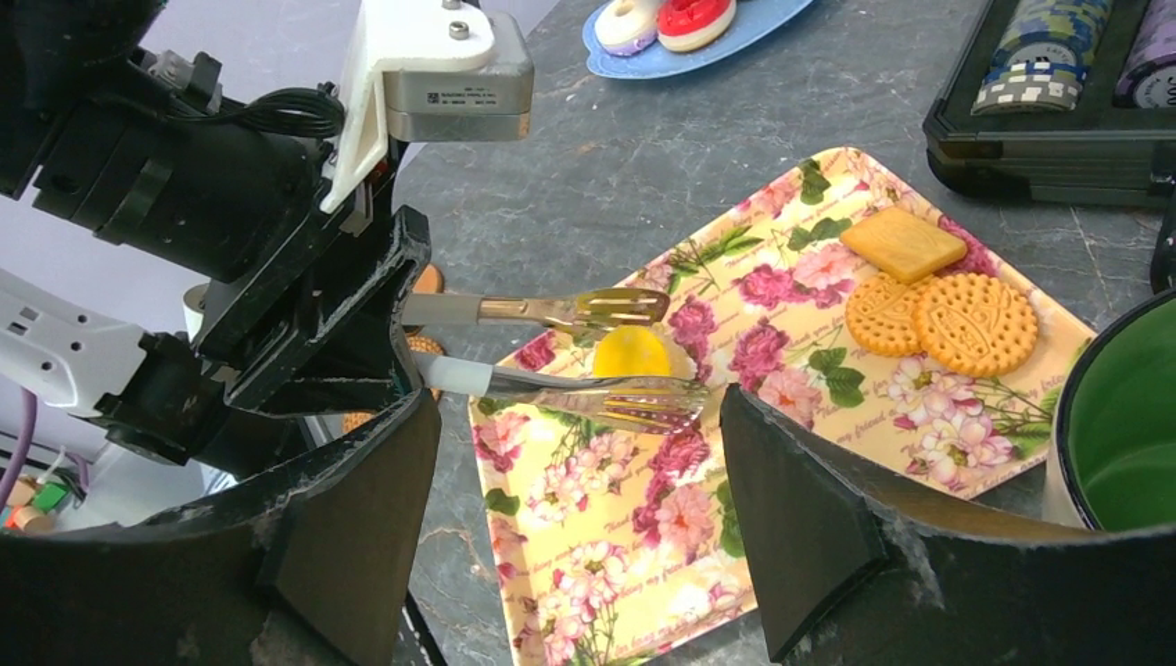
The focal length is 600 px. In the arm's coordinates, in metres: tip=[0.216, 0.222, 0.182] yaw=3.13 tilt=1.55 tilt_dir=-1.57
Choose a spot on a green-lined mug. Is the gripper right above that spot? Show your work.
Green-lined mug: pixel (1112, 451)
Going straight down, the gripper lands at: (768, 576)
Offset right in the picture ≈ 0.135 m
Offset up in the picture ≈ 0.020 m
Picture right, in the arm's axes = (cos(yaw), sin(yaw)) = (cos(3.13), sin(3.13)) = (-1.000, 0.012)
Picture up, in the arm's axes = (-sin(yaw), cos(yaw)) = (-0.012, -1.000)
Move = offset right * picture right + offset up * picture up = 0.135 * (-1.000, 0.012) + 0.020 * (-0.012, -1.000) = (-0.135, -0.018) m
New position = tip + move = (0.216, 0.222) + (-0.135, -0.018) = (0.081, 0.204) m
Distance to move = sqrt((-0.135)^2 + (-0.018)^2) = 0.136 m
Lined up (within 0.02 m)? 0.136 >= 0.02, so no
